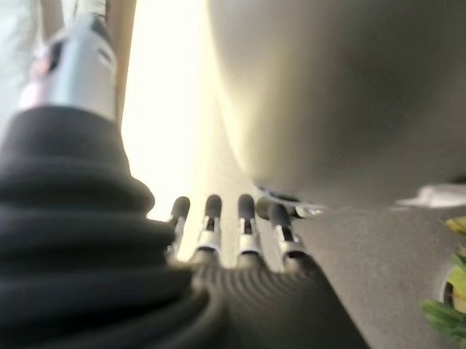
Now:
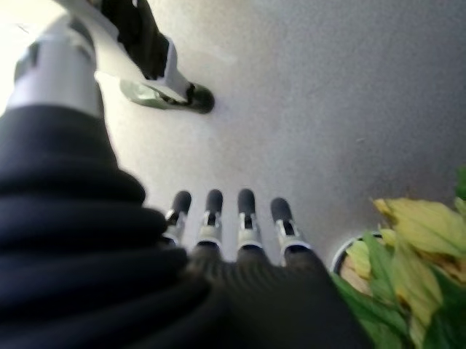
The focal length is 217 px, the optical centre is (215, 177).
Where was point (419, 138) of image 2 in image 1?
out of view
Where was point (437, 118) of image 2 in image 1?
out of view
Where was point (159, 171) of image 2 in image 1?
[234, 229]
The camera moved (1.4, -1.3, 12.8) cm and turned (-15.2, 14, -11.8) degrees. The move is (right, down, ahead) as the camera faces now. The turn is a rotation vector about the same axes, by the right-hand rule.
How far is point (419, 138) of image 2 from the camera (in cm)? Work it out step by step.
In image 1: out of view, so can't triangulate
Depth by eye ≈ 52.6 cm
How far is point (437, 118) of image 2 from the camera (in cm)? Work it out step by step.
In image 1: out of view, so can't triangulate
Depth by eye ≈ 52.1 cm
